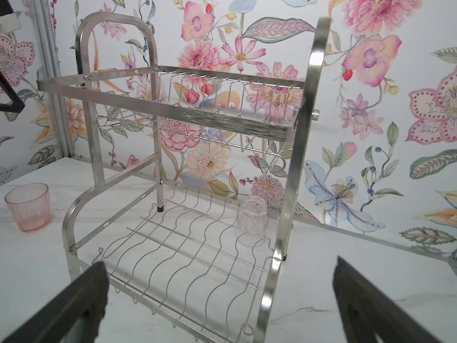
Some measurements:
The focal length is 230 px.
[INFO] the pink tumbler at pixel 25,214 actual length: 0.101 meters
[INFO] 3D dist the dish rack at pixel 178,261 to the pink tumbler at pixel 25,214: 0.330 meters
